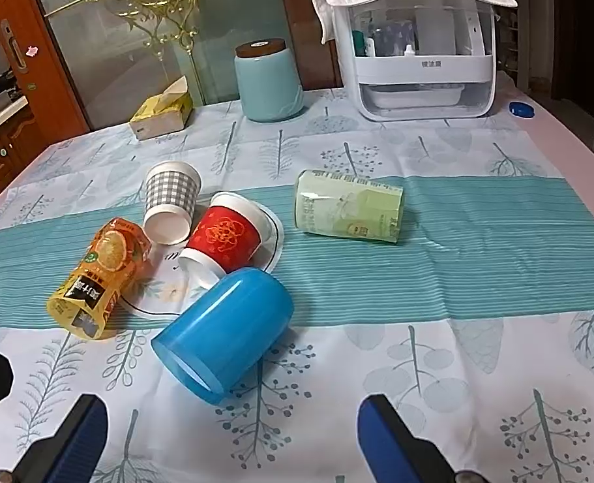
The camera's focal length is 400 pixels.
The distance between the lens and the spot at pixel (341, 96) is 74.4 centimetres.
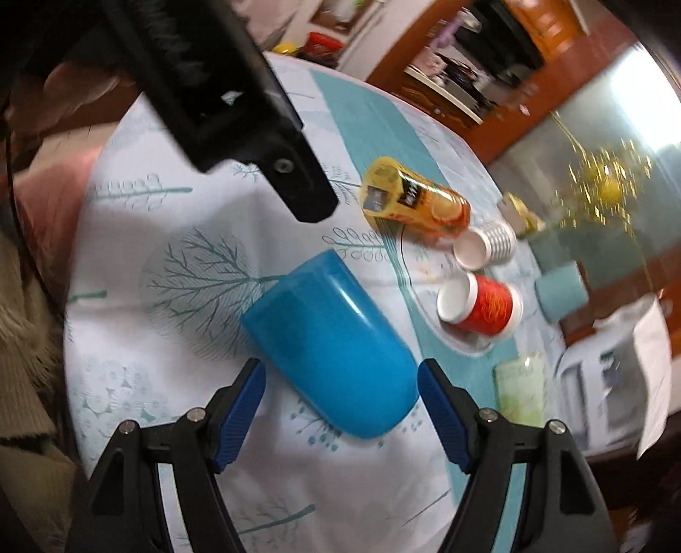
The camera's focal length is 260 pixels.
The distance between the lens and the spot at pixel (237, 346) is 15.0 centimetres.
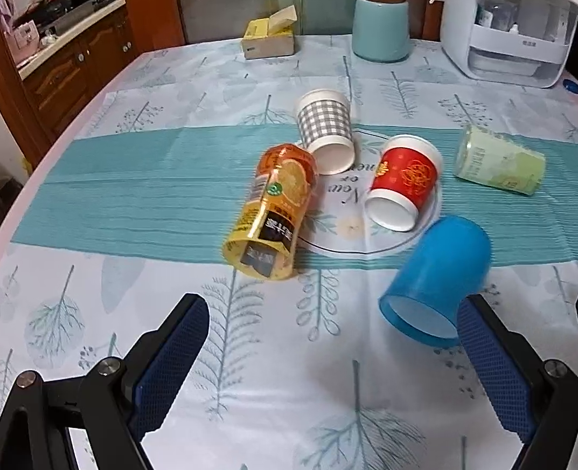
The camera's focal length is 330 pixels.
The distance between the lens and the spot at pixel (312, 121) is 35.5 centimetres.
